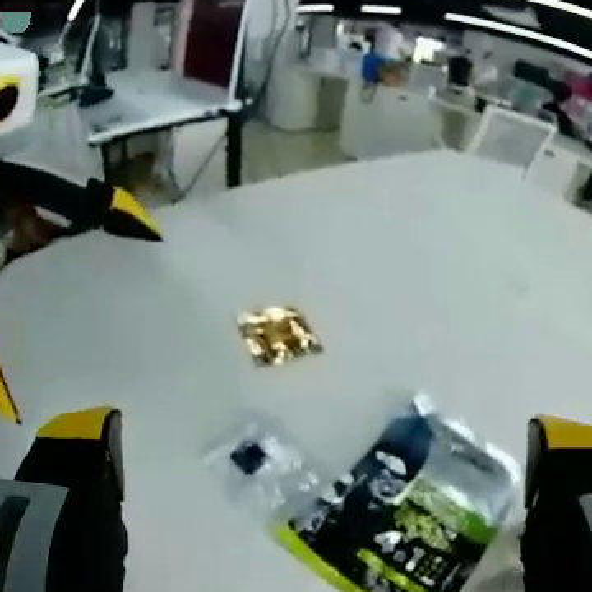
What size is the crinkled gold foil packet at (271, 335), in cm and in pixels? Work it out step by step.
Physical size ≈ 6.2 cm
Edge pixels: (245, 344), (308, 324)
Size in the image = √((308 − 245)² + (344 − 324)²) = 66 px
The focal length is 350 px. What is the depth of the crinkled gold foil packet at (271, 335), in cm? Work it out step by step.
Depth = focal length × physical size / size in the image = 350 × 6.2 / 66 = 32.9 cm
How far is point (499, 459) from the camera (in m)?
0.214
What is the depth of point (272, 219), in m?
0.490
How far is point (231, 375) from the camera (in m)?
0.266
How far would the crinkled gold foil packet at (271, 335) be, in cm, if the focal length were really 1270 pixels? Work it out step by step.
Depth = focal length × physical size / size in the image = 1270 × 6.2 / 66 = 119.3 cm
